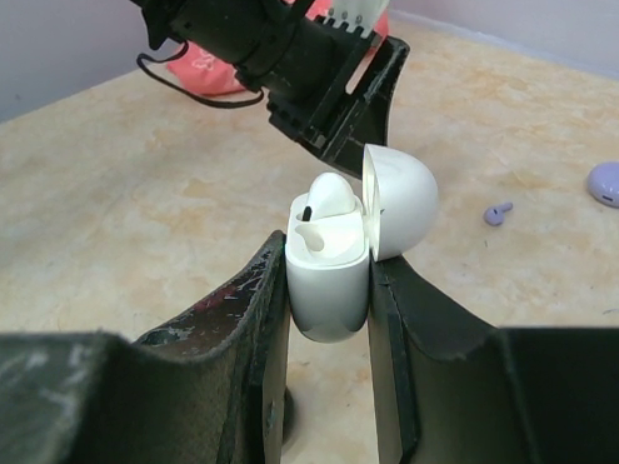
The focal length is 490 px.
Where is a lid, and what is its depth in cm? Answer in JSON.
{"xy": [399, 186], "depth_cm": 11.2}
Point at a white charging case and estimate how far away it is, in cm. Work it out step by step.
Location: (349, 230)
Endpoints: (292, 313), (405, 153)
Apparent size = √((405 - 292)² + (313 - 153)²) = 196 px
Physical size ≈ 4.7 cm
Distance from the camera = focal length × physical size / apparent size = 490 × 4.7 / 196 = 11.8 cm
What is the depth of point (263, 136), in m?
0.555
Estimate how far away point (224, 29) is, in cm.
28.8
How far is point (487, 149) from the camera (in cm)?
50.5
